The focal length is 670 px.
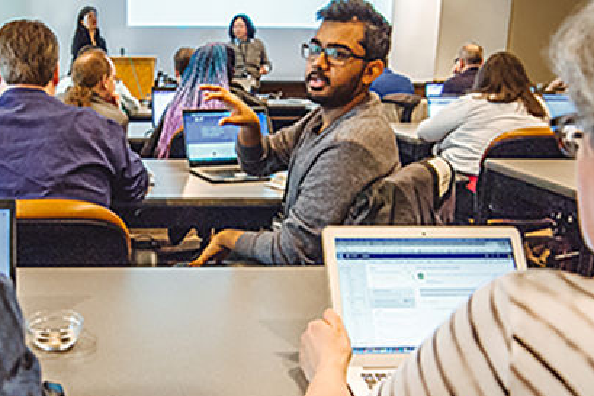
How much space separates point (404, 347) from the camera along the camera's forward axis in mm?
1128

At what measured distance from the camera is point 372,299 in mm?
1139

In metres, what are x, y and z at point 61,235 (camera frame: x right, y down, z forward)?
(-0.52, 0.08, 1.44)

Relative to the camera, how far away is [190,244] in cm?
359

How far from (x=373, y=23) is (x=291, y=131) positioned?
68 cm

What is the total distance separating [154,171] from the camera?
109 inches

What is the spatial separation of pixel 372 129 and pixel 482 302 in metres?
1.27

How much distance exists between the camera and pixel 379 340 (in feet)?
3.68

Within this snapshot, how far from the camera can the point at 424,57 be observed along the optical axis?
800 centimetres

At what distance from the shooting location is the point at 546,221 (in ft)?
12.0

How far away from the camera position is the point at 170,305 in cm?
129

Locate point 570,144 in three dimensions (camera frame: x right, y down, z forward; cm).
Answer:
(26, -5, 70)

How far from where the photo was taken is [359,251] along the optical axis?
3.78ft

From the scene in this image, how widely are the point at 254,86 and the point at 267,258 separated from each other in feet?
15.2

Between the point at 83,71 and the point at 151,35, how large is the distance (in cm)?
407

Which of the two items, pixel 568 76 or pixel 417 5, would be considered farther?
pixel 417 5

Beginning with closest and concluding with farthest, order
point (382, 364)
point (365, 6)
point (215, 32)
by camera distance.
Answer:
point (382, 364) → point (365, 6) → point (215, 32)

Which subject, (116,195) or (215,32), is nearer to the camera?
(116,195)

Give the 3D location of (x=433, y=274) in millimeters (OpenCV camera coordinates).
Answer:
(221, 129, 1175)

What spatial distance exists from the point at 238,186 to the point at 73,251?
1110mm

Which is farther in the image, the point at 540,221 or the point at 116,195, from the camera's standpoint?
the point at 540,221

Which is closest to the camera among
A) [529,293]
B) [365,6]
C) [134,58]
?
[529,293]

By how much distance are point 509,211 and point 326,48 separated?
6.12 feet
